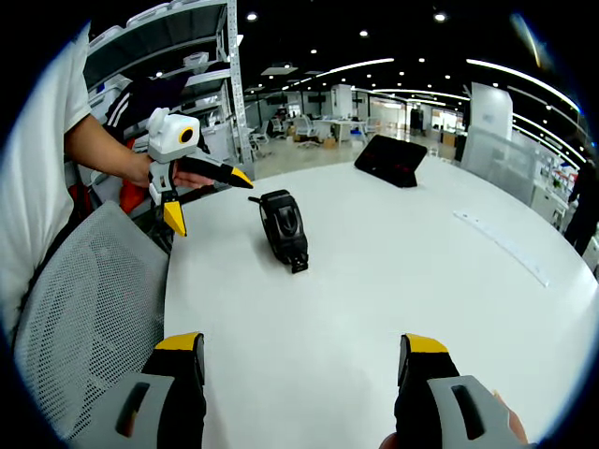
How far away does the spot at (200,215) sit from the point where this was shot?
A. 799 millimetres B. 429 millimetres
B
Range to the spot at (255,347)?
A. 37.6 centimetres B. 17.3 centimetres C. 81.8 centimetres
B
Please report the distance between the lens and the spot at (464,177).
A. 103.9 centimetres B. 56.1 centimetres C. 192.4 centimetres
B
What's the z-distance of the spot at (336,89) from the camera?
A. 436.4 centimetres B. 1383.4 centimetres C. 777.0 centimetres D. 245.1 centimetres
A
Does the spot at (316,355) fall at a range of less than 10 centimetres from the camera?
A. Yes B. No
B
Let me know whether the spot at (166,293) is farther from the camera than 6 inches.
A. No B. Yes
B
